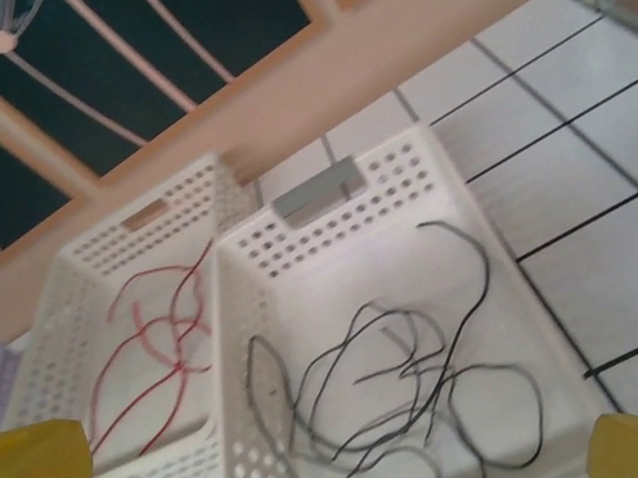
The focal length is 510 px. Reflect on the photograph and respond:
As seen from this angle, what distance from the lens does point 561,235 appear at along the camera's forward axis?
0.370m

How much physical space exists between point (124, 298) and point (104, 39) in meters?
0.299

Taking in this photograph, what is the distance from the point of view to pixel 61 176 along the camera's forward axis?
0.598m

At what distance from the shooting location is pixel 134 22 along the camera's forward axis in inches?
20.11

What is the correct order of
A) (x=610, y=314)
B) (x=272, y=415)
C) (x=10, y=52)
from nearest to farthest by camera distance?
(x=610, y=314) < (x=272, y=415) < (x=10, y=52)

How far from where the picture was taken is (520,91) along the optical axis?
1.578ft

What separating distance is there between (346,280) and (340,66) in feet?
0.885

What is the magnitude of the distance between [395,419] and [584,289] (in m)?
0.156

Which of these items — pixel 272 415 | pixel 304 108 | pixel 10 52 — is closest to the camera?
pixel 272 415

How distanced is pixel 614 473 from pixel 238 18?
536 millimetres

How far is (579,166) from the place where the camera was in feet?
1.300

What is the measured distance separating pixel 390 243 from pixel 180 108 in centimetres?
29.5

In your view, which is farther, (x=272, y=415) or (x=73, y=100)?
(x=73, y=100)

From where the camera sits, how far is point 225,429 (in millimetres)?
323

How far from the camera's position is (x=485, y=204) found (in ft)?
1.389

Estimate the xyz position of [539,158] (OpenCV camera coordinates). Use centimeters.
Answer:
(18.4, -6.7, 42.1)

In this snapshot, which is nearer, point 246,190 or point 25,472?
point 25,472

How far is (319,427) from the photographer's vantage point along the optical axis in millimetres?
376

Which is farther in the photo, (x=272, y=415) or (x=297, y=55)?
(x=297, y=55)

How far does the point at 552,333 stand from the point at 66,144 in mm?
538

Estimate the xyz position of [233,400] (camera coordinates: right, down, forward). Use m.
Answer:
(-0.059, 0.111, 0.346)

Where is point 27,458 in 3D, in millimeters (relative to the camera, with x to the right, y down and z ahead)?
(-44, 33, 76)

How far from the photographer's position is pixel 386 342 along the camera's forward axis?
0.389 meters
